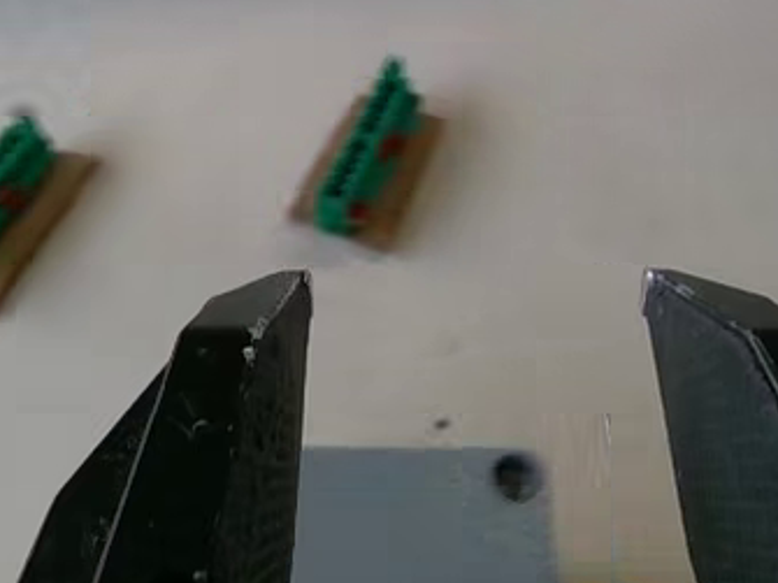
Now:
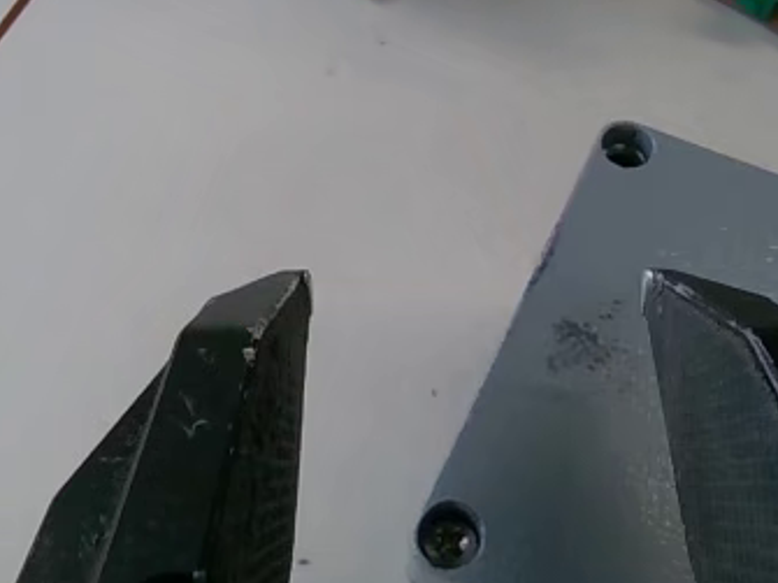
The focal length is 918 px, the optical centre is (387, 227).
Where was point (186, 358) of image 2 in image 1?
on the gripper
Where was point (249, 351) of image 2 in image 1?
on the gripper
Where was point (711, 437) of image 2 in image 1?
on the gripper
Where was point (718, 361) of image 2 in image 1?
on the gripper
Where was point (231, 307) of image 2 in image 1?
on the gripper
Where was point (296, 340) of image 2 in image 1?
on the gripper
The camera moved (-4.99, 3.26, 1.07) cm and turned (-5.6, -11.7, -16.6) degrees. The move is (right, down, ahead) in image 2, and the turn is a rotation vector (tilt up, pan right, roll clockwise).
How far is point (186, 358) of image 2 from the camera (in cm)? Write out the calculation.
Same point in image 1: it moves with the camera, so can't triangulate
Depth ≈ 7.3 cm
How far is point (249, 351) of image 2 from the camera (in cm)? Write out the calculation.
Same point in image 1: it moves with the camera, so can't triangulate
Depth ≈ 7.3 cm
